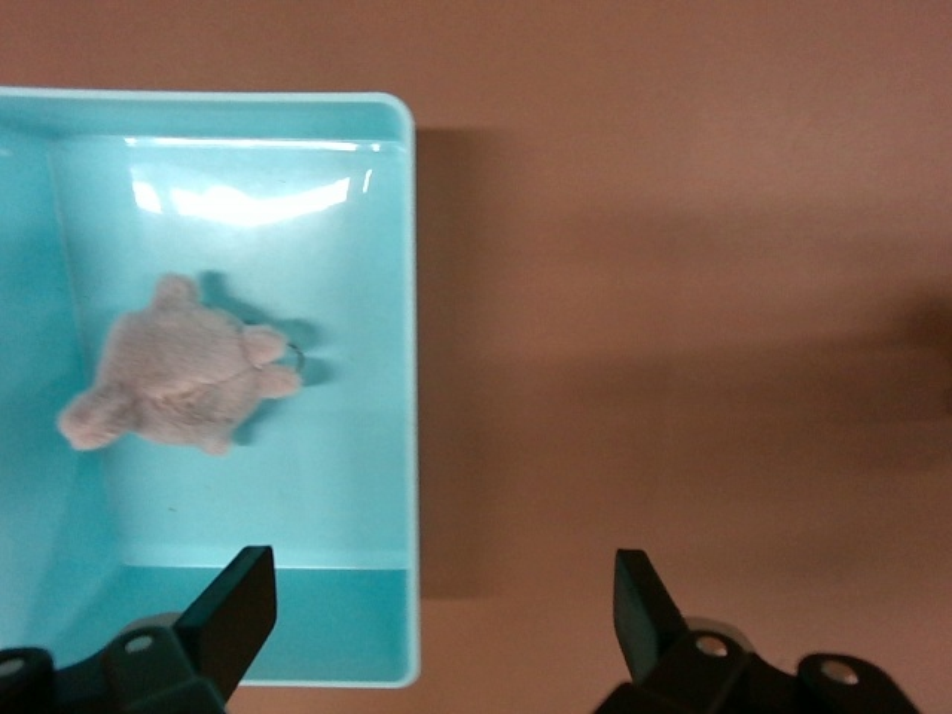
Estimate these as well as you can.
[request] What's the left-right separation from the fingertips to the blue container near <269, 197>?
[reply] left 0.120 m
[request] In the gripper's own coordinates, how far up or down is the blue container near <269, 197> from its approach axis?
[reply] up 0.148 m
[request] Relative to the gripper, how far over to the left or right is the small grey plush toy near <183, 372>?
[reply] left 0.153 m
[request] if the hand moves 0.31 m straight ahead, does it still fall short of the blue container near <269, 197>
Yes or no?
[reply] no
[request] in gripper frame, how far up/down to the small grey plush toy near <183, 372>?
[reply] up 0.044 m
